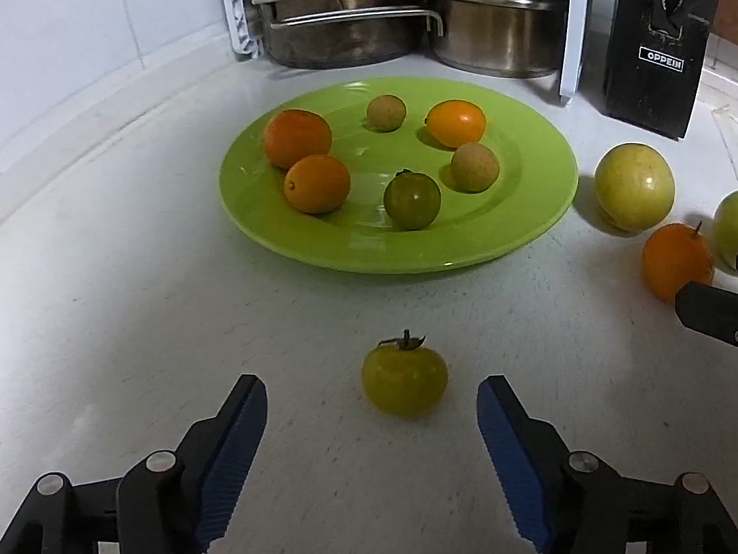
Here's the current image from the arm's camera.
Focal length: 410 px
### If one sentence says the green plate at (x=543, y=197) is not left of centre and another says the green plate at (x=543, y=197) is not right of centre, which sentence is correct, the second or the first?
the first

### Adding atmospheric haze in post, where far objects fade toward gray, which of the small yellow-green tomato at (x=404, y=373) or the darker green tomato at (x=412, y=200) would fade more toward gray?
the darker green tomato

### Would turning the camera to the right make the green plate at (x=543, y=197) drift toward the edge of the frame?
no

